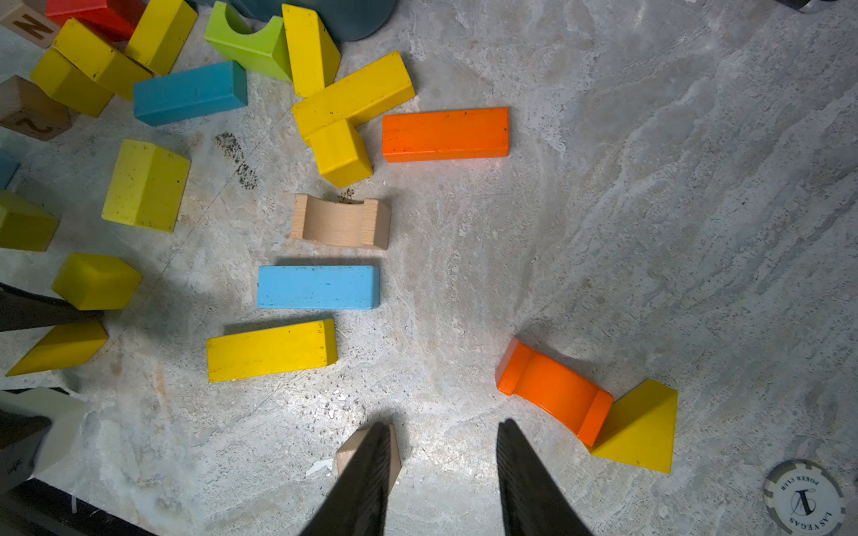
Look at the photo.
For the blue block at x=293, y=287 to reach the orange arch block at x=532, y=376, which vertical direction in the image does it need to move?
down
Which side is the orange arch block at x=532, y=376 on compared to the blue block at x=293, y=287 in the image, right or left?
right
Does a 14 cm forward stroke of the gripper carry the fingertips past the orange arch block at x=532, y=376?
Yes.
